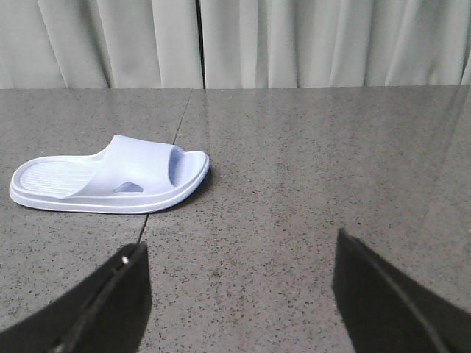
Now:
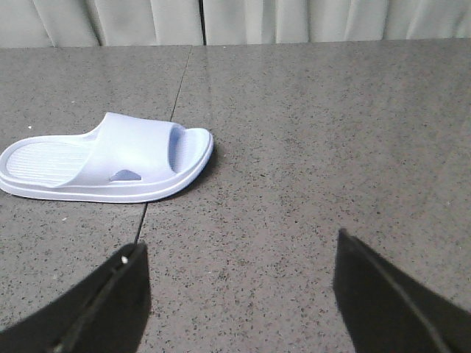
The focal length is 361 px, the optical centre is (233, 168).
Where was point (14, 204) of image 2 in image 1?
[25, 214]
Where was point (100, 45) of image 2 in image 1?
[109, 87]
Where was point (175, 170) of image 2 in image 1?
[174, 184]
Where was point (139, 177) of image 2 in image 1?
[141, 189]
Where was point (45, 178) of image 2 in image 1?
[56, 190]
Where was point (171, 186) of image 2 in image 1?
[170, 198]
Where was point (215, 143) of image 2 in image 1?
[212, 166]
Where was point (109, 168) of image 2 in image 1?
[114, 180]
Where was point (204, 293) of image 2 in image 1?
[199, 288]
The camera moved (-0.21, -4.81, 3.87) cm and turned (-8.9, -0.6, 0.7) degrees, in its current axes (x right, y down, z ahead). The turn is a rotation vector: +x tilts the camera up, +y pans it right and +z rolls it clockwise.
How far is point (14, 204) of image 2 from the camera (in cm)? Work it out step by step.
Match in image 1: (25, 214)
Lens distortion: small
Without the rotation = (25, 214) rotated by (8.9, 0.6, -0.7) degrees = (32, 160)
Shift in y = 160 - 204 = -44 px
Pixels from centre = 160 - 168 = -8 px
Depth = (focal length · move down - pixels from centre · move ahead) / shift = (361 · (-4.81) - (-8) · 3.87) / (-44) = (-1736.41 - (-30.96)) / (-44) = -1705.45 / (-44) = 38.8 cm
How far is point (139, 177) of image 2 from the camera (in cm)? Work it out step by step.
Match in image 1: (141, 189)
Lens distortion: small
Without the rotation = (141, 189) rotated by (8.9, 0.6, -0.7) degrees = (145, 134)
Shift in y = 134 - 177 = -43 px
Pixels from centre = 134 - 168 = -34 px
Depth = (focal length · move down - pixels from centre · move ahead) / shift = (361 · (-4.81) - (-34) · 3.87) / (-43) = (-1736.41 - (-131.58)) / (-43) = -1604.83 / (-43) = 37.3 cm
